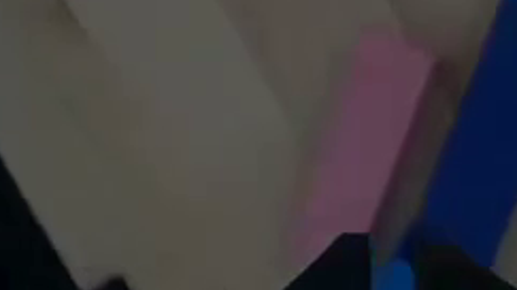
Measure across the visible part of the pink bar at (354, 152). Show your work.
Actual span ≈ 2.3 cm
Edge pixels: (323, 140), (394, 169)
Apparent span = √((394 − 323)² + (169 − 140)²) = 77 px
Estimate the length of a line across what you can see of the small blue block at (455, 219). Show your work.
Actual span ≈ 2.4 cm
Edge pixels: (423, 205), (503, 240)
Apparent span = √((503 − 423)² + (240 − 205)²) = 87 px
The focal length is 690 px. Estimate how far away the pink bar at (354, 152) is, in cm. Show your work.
Depth = focal length × actual span ÷ apparent span = 690 × 2.3 ÷ 77 = 20.6 cm
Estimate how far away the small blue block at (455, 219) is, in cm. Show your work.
Depth = focal length × actual span ÷ apparent span = 690 × 2.4 ÷ 87 = 19.0 cm
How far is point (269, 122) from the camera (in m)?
0.225
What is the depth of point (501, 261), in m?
0.211
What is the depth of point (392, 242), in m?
0.212
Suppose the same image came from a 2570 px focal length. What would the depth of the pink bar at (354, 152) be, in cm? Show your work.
Depth = focal length × actual span ÷ apparent span = 2570 × 2.3 ÷ 77 = 76.8 cm
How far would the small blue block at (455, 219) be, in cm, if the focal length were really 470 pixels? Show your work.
Depth = focal length × actual span ÷ apparent span = 470 × 2.4 ÷ 87 = 13.0 cm
